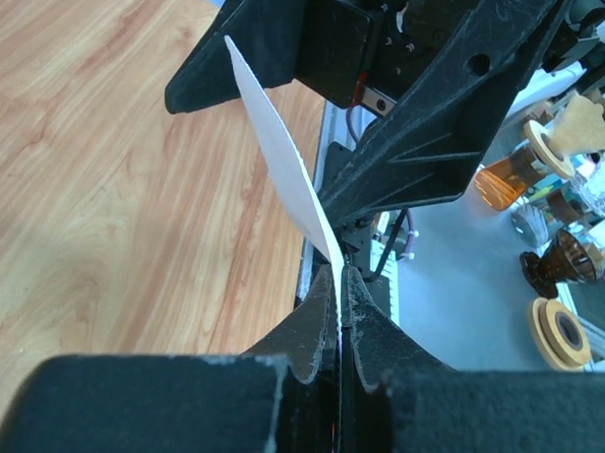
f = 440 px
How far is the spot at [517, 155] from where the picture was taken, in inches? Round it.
30 inches or so.

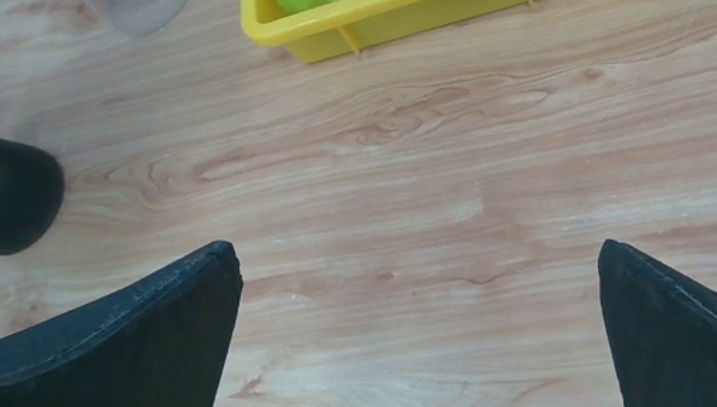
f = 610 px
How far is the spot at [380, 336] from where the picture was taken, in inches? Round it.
15 inches or so.

